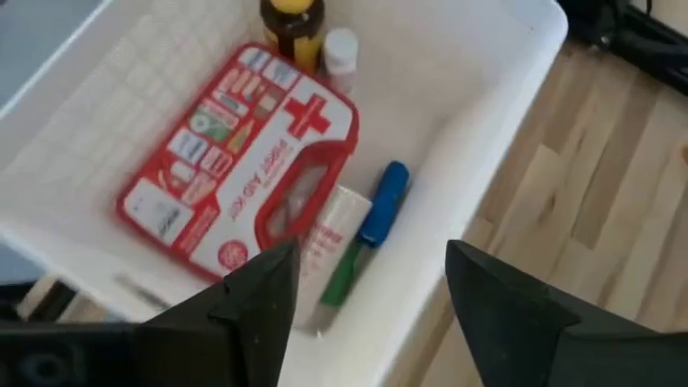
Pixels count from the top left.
Q1. Does the small white bottle seen at x=341, y=48 lie closer than 20 cm to the tips of the claw? Answer in JSON.
A1. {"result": false}

Q2. Compute the up-down displacement of the amber yellow-capped bottle seen at x=292, y=19 from the gripper's pointing axis in the end effector's frame. (Unit: centimeters) Answer in JSON. Count down as positive.
A2. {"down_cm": -10.5}

Q3. What's the forward offset of the amber yellow-capped bottle seen at x=292, y=19 from the fingertips along the tool axis? (Unit: centimeters) Answer in JSON.
A3. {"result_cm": 30.4}

Q4. how far is the red first-aid case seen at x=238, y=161 off the gripper centerline, left or right? (Unit: centimeters) Answer in JSON. Use signs: + is right.
A4. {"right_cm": -12.1}

